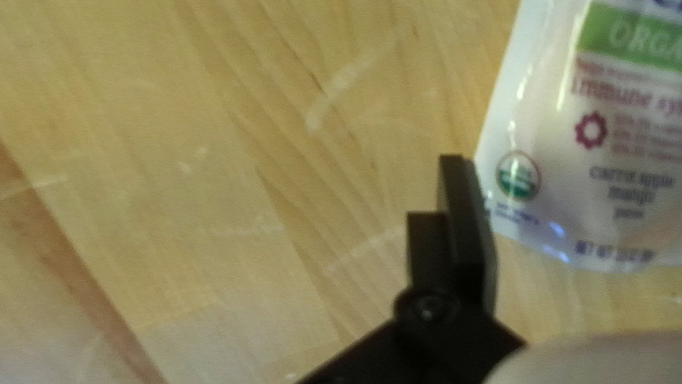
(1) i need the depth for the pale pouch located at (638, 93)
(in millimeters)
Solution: Its depth is about 153 mm.
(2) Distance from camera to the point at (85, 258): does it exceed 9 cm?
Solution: Yes
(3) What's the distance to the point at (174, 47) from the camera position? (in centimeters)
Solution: Somewhere near 16.9 cm.
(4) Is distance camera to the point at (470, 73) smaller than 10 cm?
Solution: No
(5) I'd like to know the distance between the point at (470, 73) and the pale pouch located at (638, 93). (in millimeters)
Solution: It comes to 42 mm.
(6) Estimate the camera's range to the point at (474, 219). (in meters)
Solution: Its depth is about 0.137 m.
